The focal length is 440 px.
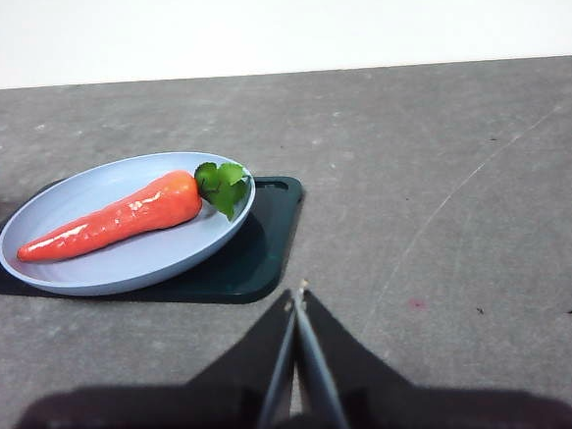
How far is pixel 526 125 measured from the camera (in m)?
0.47

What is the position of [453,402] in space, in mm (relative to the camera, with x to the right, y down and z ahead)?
(21, 24, 55)

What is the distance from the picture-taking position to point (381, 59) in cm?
69.9

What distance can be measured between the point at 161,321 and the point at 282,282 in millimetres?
84

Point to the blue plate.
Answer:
(171, 261)

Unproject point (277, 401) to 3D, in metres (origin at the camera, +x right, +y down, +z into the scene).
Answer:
(-0.002, 0.038, 0.091)

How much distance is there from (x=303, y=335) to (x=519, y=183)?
0.34 meters

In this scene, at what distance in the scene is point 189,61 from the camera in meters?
0.75

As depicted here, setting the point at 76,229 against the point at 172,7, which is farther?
the point at 172,7

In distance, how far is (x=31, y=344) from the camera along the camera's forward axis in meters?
0.29

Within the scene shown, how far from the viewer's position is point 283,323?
10.4 cm

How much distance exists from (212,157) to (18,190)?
0.729 feet

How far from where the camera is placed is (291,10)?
681 mm

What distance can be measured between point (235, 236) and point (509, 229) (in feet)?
0.69

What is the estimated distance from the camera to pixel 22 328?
0.993ft

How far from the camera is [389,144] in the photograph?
46.9 cm

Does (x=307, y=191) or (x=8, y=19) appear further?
(x=8, y=19)

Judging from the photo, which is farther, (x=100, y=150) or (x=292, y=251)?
(x=100, y=150)
